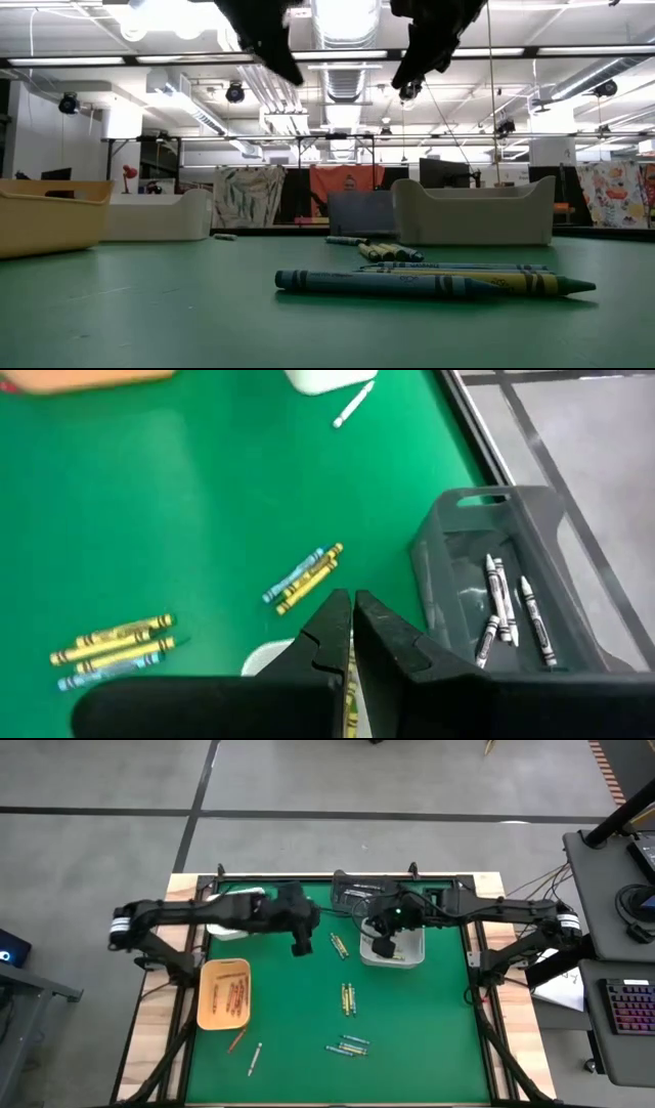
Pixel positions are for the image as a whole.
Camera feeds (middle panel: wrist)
the loose white crayon located at (x=352, y=403) z-depth	42 cm.
depth order pixel (x=639, y=418) vs the dark bin located at (x=532, y=533) - farther	Pixel (x=639, y=418).
distance from camera to pixel (x=321, y=643)	7 cm.
pixel (x=363, y=443) range from camera	41 cm.
larger camera distance pixel (x=159, y=597) or pixel (x=419, y=386)	Pixel (x=419, y=386).
pixel (x=211, y=390) depth value	40 cm.
